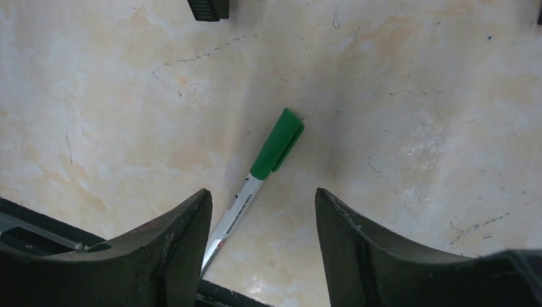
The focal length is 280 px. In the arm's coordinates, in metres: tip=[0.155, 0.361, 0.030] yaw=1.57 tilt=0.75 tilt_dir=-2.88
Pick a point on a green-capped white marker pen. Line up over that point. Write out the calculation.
Green-capped white marker pen: at (288, 128)
Where the gripper would land: (271, 185)
Error right in the image ≈ 0.012 m
Error up in the image ≈ 0.034 m
Image right, in the arm's axes = (cos(yaw), sin(yaw)) = (cos(1.57), sin(1.57)) = (0.001, 1.000)
Image up, in the arm's axes = (-sin(yaw), cos(yaw)) = (-1.000, 0.001)
Move = error right · image right + error up · image up = 0.012 · (0.001, 1.000) + 0.034 · (-1.000, 0.001) = (-0.034, 0.012) m
Target = tip + move = (0.155, 0.361) + (-0.034, 0.012) = (0.121, 0.373) m
Length of the move = √((-0.034)² + 0.012²) = 0.036 m
Already lined up (within 0.02 m)? 0.036 ≥ 0.02, so no
